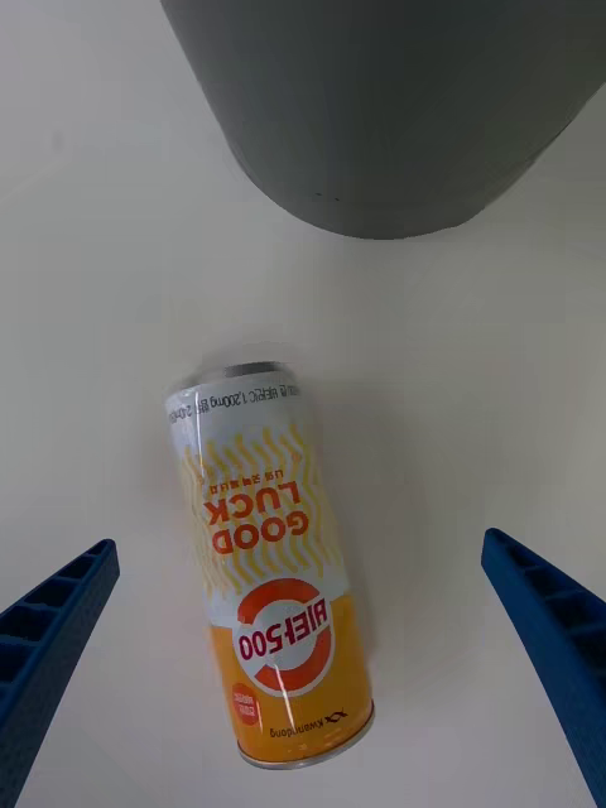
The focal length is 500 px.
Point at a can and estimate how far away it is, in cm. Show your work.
Position in the image: (280, 612)
Endpoints: (230, 368), (311, 762)
Apparent size = √((311 − 230)² + (762 − 368)²) = 402 px
True size ≈ 13.1 cm
Depth = focal length × true size ÷ apparent size = 500 × 13.1 ÷ 402 = 16.3 cm
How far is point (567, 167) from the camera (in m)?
0.23
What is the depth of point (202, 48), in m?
0.14
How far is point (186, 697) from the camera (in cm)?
21.0
